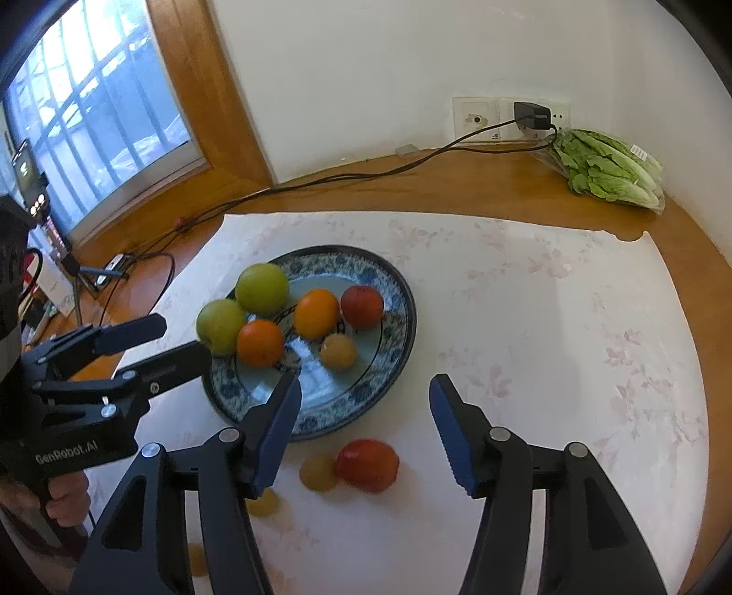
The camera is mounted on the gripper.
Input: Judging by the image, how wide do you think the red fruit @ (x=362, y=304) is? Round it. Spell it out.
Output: Three centimetres
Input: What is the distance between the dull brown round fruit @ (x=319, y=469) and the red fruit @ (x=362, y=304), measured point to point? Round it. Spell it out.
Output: Eleven centimetres
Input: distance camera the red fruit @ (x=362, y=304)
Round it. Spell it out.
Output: Nineteen centimetres
